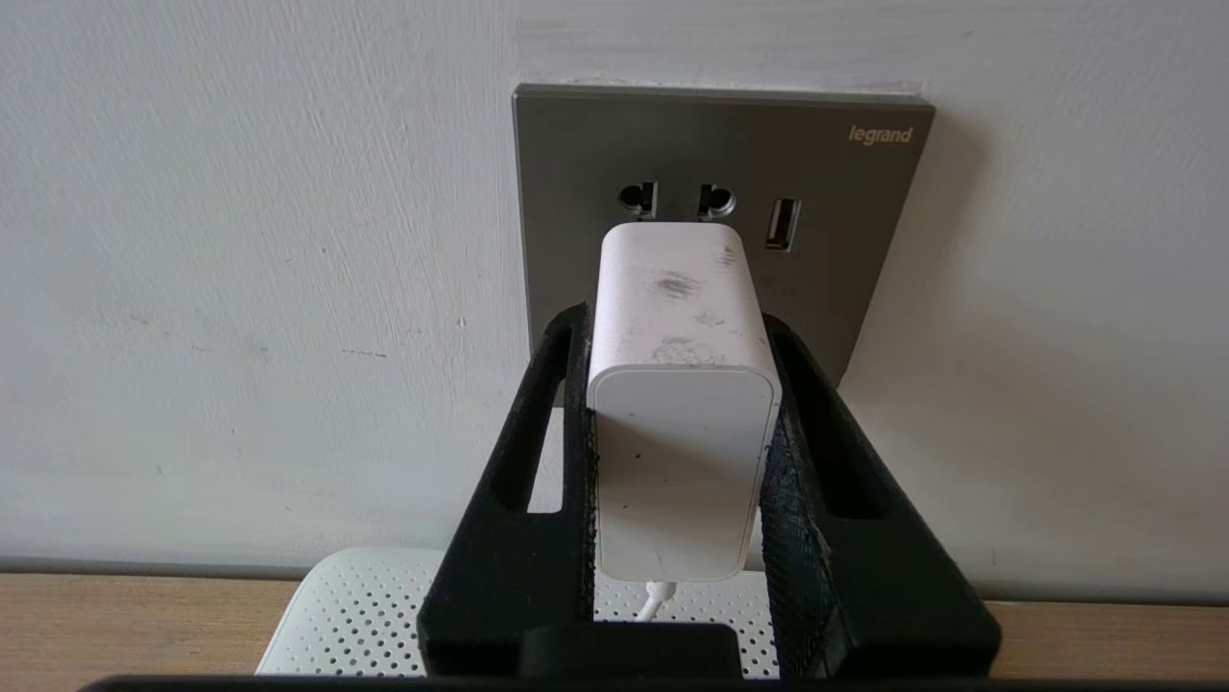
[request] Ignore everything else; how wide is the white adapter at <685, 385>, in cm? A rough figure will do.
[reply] 3 centimeters.
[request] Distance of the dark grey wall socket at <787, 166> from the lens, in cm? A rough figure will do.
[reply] 13 centimeters.
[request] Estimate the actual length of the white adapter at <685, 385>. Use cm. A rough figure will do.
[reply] 7 centimeters.
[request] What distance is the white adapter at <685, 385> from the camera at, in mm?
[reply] 96 millimeters.
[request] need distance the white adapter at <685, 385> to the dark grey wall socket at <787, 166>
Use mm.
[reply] 62 millimeters.
